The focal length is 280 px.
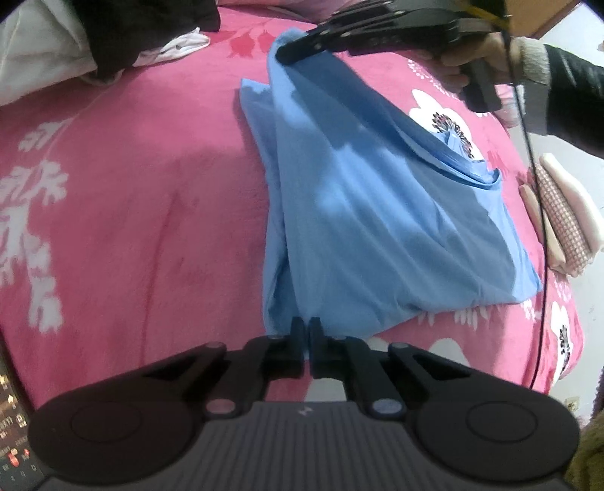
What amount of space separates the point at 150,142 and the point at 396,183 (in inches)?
8.70

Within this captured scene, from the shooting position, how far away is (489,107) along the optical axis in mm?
185

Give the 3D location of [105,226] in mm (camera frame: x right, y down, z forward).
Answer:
(-136, -18, 152)

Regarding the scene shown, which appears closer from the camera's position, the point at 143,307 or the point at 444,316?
the point at 143,307

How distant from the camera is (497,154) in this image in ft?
1.993

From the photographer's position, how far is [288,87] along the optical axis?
20.8cm

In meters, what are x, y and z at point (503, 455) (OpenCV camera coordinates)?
(0.039, 0.041, 0.034)

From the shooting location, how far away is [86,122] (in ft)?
0.537

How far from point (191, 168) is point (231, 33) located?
26.2 cm

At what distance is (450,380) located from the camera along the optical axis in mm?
64

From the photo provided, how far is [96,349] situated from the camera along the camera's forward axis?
124mm

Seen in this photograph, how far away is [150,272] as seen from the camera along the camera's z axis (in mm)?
158

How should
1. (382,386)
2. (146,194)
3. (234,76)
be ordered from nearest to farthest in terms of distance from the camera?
(382,386)
(146,194)
(234,76)

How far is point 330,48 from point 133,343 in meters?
0.241

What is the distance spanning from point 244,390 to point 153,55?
30.8cm

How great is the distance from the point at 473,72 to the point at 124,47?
29.5 cm

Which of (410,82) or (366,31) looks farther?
(410,82)

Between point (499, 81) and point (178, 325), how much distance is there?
319 millimetres

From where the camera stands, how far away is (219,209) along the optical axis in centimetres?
19.7

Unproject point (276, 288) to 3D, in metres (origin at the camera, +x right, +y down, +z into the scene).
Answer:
(-0.019, 0.022, 0.171)

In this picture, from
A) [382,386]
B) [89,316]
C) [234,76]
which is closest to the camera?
[382,386]

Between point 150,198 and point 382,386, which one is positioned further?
point 150,198

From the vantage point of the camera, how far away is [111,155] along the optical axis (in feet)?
0.552
